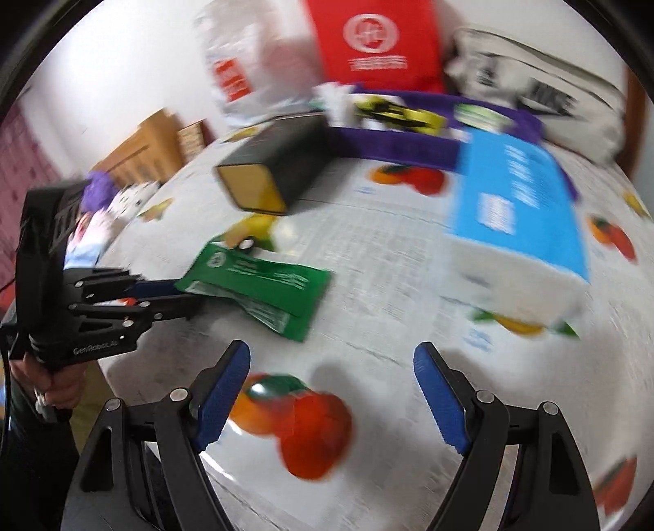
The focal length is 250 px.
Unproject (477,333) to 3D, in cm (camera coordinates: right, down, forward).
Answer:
(8.6, 3.3, 13.0)

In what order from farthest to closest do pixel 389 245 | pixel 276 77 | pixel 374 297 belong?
pixel 276 77 → pixel 389 245 → pixel 374 297

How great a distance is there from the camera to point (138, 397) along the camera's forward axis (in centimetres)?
14.5

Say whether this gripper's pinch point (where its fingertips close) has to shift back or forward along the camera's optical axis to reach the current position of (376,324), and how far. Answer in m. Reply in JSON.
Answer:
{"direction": "forward", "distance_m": 0.020}

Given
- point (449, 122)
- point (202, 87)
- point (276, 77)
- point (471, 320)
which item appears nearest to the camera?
point (471, 320)

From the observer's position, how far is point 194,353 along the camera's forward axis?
0.16 m

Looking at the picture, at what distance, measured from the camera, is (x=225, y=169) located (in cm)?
21.5

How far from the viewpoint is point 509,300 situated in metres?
0.12

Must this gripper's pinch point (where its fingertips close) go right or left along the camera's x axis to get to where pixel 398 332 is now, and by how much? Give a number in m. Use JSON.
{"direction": "right", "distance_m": 0.038}

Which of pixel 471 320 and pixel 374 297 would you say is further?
pixel 374 297

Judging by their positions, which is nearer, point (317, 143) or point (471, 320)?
point (471, 320)

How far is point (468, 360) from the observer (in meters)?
0.12

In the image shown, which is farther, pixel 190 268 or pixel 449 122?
pixel 449 122

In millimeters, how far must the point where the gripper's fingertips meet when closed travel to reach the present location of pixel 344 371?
19

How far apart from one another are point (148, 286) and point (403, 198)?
23.8 cm

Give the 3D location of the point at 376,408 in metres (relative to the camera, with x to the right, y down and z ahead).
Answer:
(0.023, 0.070, 0.120)

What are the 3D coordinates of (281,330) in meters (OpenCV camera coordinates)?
(-0.033, 0.034, 0.159)

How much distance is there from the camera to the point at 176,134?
0.74 m

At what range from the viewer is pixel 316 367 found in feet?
0.46

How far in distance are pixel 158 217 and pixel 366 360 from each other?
14.70 inches

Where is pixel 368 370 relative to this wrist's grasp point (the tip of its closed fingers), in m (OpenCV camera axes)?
(0.019, 0.015, 0.005)

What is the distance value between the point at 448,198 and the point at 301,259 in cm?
14.3

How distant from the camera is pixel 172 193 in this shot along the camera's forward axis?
1.188 ft

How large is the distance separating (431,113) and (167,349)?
384mm

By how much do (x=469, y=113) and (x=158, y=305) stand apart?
0.42m

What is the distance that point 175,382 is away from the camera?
0.15 m

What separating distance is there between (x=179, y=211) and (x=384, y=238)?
0.962ft
